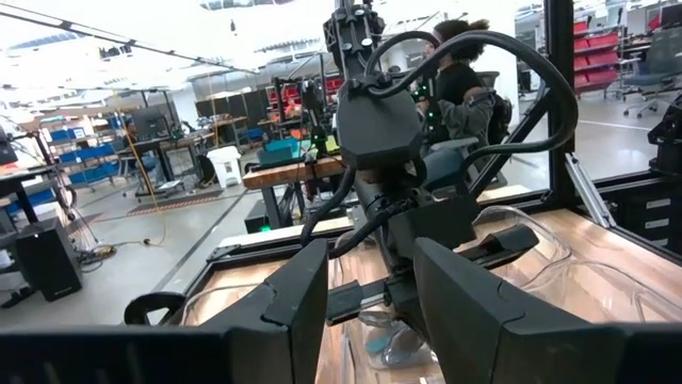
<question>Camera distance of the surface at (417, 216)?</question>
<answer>235 millimeters</answer>
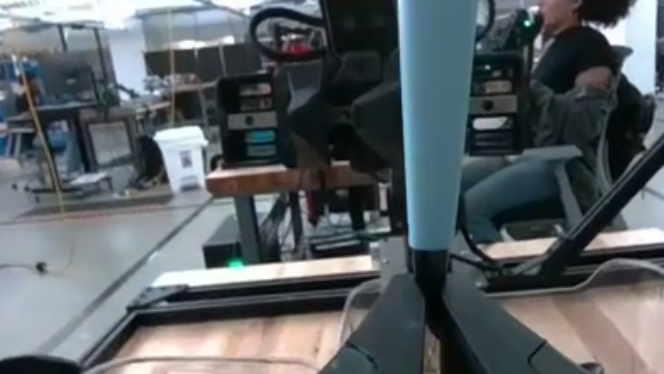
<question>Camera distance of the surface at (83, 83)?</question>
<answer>5398 millimeters</answer>
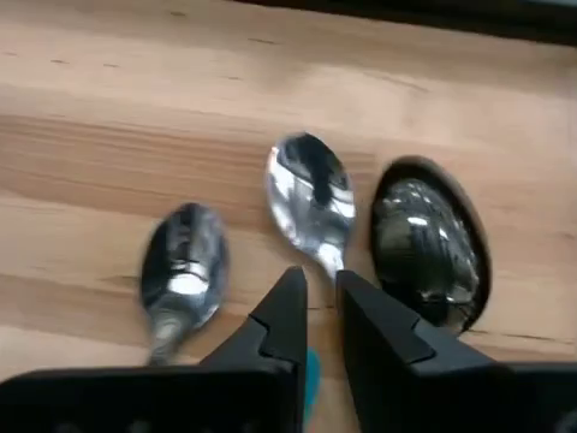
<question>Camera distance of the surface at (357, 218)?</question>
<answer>137 millimeters</answer>
